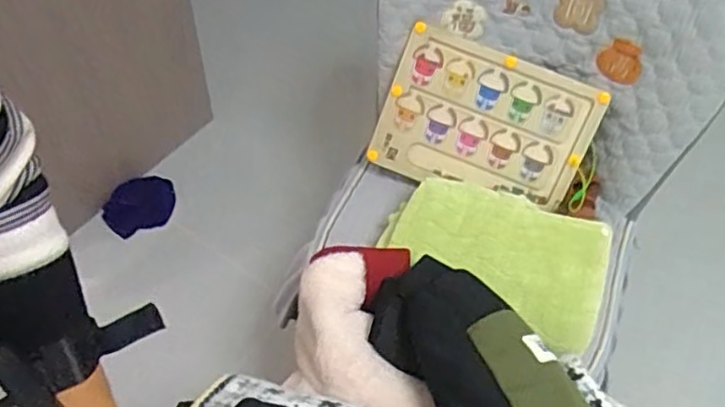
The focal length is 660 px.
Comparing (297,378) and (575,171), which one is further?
(575,171)

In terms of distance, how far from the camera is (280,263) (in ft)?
4.645

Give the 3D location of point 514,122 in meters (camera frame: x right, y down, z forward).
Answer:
(0.216, -0.116, 0.936)

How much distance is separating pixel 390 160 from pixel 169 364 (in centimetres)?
67.7

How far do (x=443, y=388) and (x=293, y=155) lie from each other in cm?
105.7

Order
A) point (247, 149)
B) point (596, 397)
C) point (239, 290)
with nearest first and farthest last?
point (596, 397) → point (239, 290) → point (247, 149)

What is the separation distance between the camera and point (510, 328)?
0.693 m

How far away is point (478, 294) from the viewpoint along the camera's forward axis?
0.734 metres

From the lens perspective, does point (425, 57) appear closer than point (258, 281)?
Yes

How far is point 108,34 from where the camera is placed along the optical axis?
1.155 meters

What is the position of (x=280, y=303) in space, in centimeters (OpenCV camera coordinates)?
(-12.1, 14.7, 96.4)

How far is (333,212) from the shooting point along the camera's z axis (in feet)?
3.343

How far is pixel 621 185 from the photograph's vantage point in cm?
96.7

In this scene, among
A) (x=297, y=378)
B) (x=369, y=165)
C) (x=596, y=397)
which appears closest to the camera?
(x=596, y=397)

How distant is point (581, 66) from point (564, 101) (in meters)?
0.057

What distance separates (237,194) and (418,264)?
0.820m

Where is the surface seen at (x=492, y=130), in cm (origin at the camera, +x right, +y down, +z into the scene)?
(18.6, -10.5, 94.5)

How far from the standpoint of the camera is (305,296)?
0.793 meters

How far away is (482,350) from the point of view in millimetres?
681

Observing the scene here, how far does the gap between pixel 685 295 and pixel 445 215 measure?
2.641 feet

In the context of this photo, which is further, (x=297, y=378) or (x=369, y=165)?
(x=369, y=165)

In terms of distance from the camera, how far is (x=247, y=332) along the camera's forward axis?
53.81 inches

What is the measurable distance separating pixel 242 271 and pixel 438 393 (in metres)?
0.815
